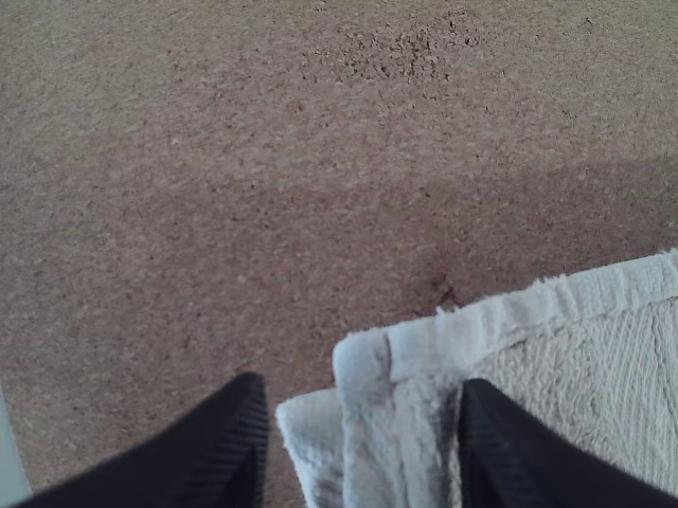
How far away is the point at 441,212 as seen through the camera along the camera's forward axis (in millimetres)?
142

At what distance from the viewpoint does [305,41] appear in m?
0.145

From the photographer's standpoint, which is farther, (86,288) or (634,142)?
(634,142)

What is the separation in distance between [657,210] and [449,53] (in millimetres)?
75

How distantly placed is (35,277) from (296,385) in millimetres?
74

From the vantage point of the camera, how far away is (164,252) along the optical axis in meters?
0.134

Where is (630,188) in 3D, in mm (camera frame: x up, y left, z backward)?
(21, -76, -150)

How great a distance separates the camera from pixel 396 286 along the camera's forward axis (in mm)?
138

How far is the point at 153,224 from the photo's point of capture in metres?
0.135

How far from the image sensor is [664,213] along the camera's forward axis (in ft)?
0.494

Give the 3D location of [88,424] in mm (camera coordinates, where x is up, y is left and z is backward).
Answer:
(-40, 69, -126)

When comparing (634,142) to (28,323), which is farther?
(634,142)

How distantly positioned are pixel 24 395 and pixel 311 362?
0.079m

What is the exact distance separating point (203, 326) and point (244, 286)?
0.54 inches

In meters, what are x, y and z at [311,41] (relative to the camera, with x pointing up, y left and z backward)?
(0.059, 0.014, -0.145)

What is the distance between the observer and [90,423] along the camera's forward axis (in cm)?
12.6

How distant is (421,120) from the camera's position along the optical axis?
0.145 metres

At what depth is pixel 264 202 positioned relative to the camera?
0.452 ft

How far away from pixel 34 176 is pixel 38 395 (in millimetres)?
59

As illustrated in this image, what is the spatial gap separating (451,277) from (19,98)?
133mm
